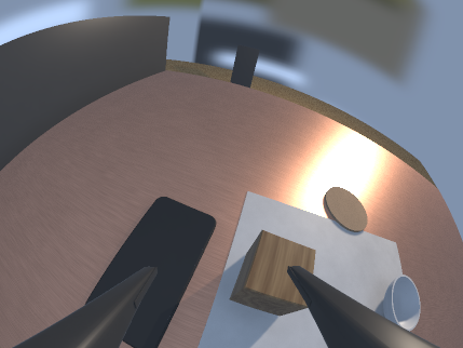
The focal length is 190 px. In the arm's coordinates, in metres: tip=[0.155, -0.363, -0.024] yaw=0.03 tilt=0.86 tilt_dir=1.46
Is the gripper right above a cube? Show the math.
Cube: at (272, 275)
Going straight down, the gripper lands at: (211, 291)
Offset right in the picture ≈ 0.040 m
Offset up in the picture ≈ 0.001 m
Picture right, in the arm's axes = (cos(yaw), sin(yaw)) = (cos(0.03), sin(0.03)) = (1.000, 0.030)
Picture up, in the arm's axes = (-sin(yaw), cos(yaw)) = (-0.030, 1.000)
Move = offset right × picture right + offset up × picture up = 0.040 × (1.000, 0.030) + 0.001 × (-0.030, 1.000) = (0.040, 0.002) m
Target = tip + move = (0.155, -0.363) + (0.040, 0.002) = (0.195, -0.361) m
Length of the move = √(0.040² + 0.002²) = 0.040 m
Lined up (within 0.02 m)? 0.040 ≥ 0.02, so no
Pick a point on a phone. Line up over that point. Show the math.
Phone: at (176, 258)
Going straight down, the gripper lands at: (211, 291)
Offset right in the picture ≈ -0.035 m
Offset up in the picture ≈ 0.028 m
Picture right, in the arm's axes = (cos(yaw), sin(yaw)) = (cos(0.03), sin(0.03)) = (1.000, 0.030)
Picture up, in the arm's axes = (-sin(yaw), cos(yaw)) = (-0.030, 1.000)
Move = offset right × picture right + offset up × picture up = -0.035 × (1.000, 0.030) + 0.028 × (-0.030, 1.000) = (-0.036, 0.027) m
Target = tip + move = (0.155, -0.363) + (-0.036, 0.027) = (0.119, -0.336) m
Length of the move = √((-0.036)² + 0.027²) = 0.045 m
Already lined up (within 0.02 m)? 0.045 ≥ 0.02, so no
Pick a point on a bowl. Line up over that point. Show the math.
Bowl: at (402, 302)
Going straight down, the gripper lands at: (211, 291)
Offset right in the picture ≈ 0.273 m
Offset up in the picture ≈ -0.058 m
Picture right, in the arm's axes = (cos(yaw), sin(yaw)) = (cos(0.03), sin(0.03)) = (1.000, 0.030)
Picture up, in the arm's axes = (-sin(yaw), cos(yaw)) = (-0.030, 1.000)
Move = offset right × picture right + offset up × picture up = 0.273 × (1.000, 0.030) + (-0.058) × (-0.030, 1.000) = (0.275, -0.050) m
Target = tip + move = (0.155, -0.363) + (0.275, -0.050) = (0.430, -0.413) m
Length of the move = √(0.275² + (-0.050)²) = 0.280 m
Already lined up (within 0.02 m)? 0.280 ≥ 0.02, so no
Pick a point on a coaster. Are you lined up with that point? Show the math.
Coaster: at (345, 209)
Going straight down, the gripper lands at: (211, 291)
Offset right in the picture ≈ 0.213 m
Offset up in the picture ≈ 0.114 m
Picture right, in the arm's axes = (cos(yaw), sin(yaw)) = (cos(0.03), sin(0.03)) = (1.000, 0.030)
Picture up, in the arm's axes = (-sin(yaw), cos(yaw)) = (-0.030, 1.000)
Move = offset right × picture right + offset up × picture up = 0.213 × (1.000, 0.030) + 0.114 × (-0.030, 1.000) = (0.210, 0.120) m
Target = tip + move = (0.155, -0.363) + (0.210, 0.120) = (0.365, -0.243) m
Length of the move = √(0.210² + 0.120²) = 0.242 m
Lined up (within 0.02 m)? 0.242 ≥ 0.02, so no
